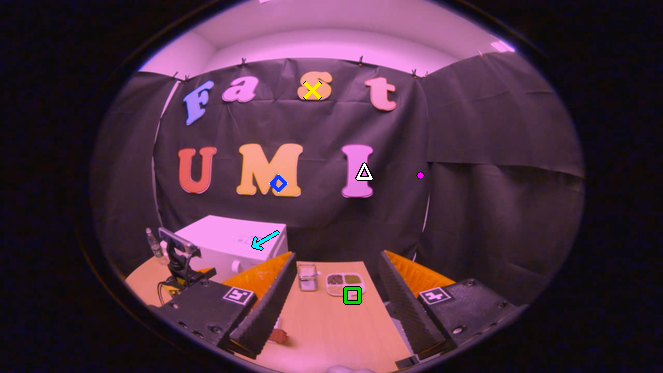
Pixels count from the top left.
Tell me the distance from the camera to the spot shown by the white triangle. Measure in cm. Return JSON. {"result_cm": 84.5}
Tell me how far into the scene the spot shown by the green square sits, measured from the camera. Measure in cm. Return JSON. {"result_cm": 50.7}
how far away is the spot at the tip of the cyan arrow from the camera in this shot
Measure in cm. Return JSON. {"result_cm": 45.6}
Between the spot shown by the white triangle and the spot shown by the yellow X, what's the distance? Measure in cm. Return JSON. {"result_cm": 62.1}
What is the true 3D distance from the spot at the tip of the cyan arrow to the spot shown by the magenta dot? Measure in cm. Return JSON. {"result_cm": 91.7}
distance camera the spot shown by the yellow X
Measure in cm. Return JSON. {"result_cm": 78.6}
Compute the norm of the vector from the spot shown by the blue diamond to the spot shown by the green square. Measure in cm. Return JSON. {"result_cm": 69.5}
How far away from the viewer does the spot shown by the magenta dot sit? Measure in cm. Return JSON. {"result_cm": 86.6}
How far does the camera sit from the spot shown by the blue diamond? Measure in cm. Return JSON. {"result_cm": 83.2}
